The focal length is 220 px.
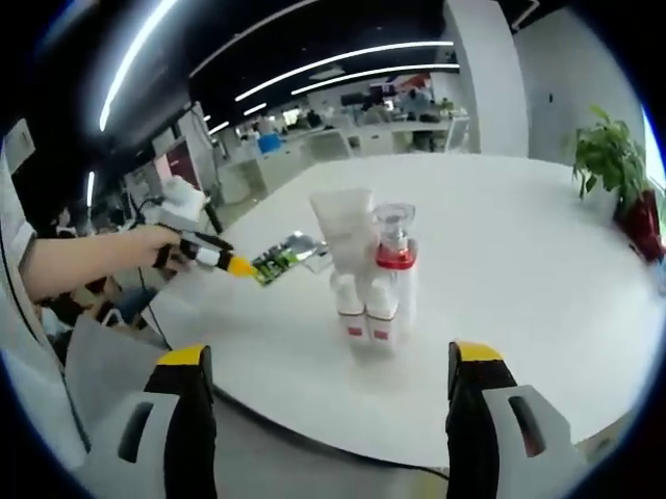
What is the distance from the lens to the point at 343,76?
3812 millimetres

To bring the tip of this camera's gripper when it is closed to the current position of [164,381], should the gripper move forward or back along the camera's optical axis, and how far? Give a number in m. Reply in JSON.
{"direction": "back", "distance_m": 0.066}

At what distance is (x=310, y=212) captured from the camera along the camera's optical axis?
662 mm

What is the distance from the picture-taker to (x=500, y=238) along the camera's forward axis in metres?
0.348

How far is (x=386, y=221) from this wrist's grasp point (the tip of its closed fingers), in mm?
108

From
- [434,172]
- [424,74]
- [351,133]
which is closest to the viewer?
[434,172]

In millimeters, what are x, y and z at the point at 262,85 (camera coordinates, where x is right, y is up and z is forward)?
(-1510, 3772, 3832)

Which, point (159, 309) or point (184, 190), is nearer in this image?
point (184, 190)

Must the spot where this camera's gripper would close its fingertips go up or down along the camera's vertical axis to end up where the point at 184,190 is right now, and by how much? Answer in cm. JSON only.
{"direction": "up", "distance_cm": 14.3}

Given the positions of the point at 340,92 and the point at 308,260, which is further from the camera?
the point at 340,92

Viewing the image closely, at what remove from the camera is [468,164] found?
2.411ft

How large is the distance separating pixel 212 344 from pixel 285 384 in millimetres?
165

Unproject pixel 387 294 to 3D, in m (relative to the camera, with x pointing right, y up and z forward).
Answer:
(0.052, -0.039, 0.188)

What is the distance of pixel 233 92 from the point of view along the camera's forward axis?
3753 millimetres

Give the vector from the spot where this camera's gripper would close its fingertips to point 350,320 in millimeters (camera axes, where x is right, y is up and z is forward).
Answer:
(10, -16, 90)

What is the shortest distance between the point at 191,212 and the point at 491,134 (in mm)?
2941

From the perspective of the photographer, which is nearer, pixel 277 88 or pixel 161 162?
pixel 161 162

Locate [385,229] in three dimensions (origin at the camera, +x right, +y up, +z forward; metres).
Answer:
(0.050, 0.019, 0.192)

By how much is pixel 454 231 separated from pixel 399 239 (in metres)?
0.299

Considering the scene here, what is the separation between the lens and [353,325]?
0.726 feet

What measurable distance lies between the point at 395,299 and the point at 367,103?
5.225 metres

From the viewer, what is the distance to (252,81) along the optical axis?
3.594 m

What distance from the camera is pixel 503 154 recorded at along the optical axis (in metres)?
1.878

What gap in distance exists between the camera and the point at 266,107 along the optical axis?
4278 mm

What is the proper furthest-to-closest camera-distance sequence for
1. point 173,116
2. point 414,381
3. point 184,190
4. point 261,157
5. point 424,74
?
point 424,74 → point 261,157 → point 173,116 → point 184,190 → point 414,381

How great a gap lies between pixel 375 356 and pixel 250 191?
3.893 meters

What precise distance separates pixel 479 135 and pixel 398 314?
2804 millimetres
